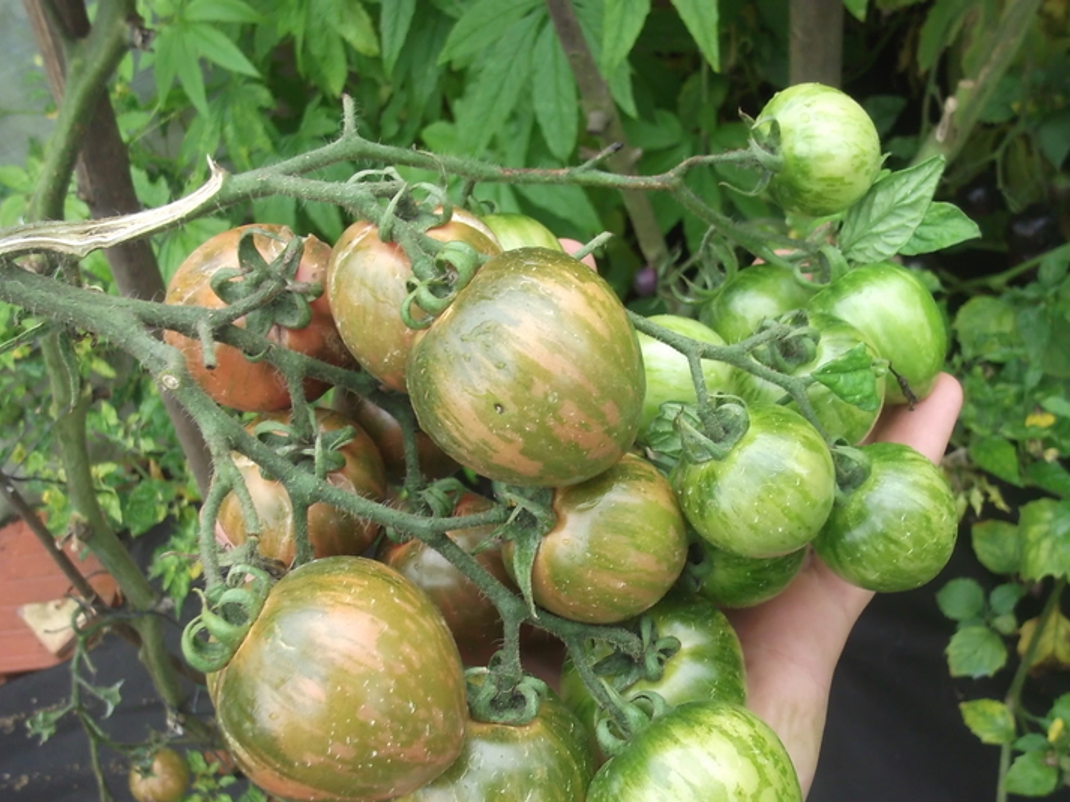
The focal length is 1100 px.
The unripe green tomato located at column 892, row 523 sits 24.6 cm from the camera.
A gripper closing on the green striped tomato located at column 342, row 687 needs an opening of about 4.4 cm.
A gripper closing on the unripe green tomato located at column 892, row 523 needs an opening of about 2.8 cm.
